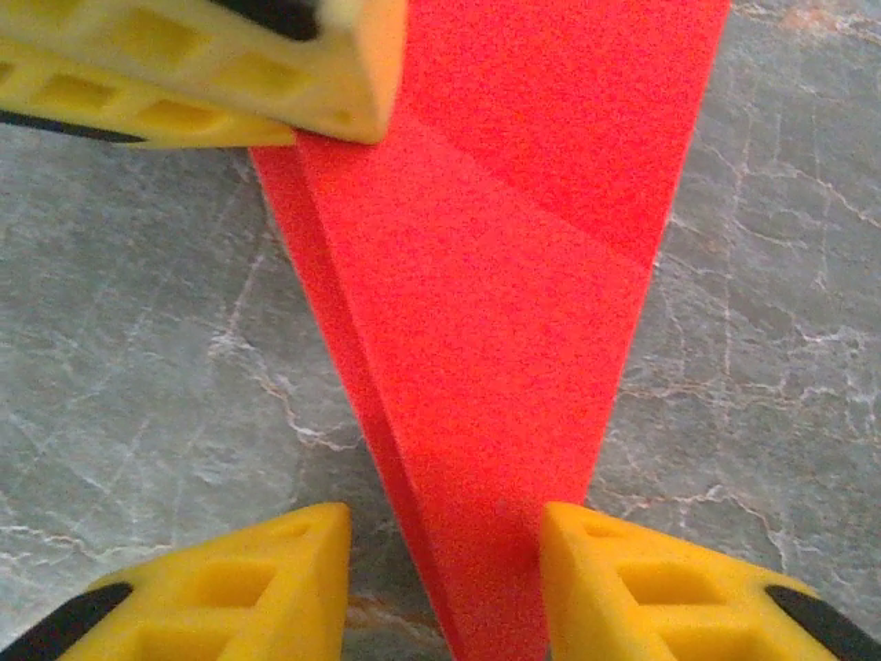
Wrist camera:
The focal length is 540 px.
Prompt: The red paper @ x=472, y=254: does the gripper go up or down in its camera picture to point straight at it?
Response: up

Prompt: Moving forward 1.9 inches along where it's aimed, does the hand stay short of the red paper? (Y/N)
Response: N

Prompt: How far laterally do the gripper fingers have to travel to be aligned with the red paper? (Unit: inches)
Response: 0.2 inches to the right

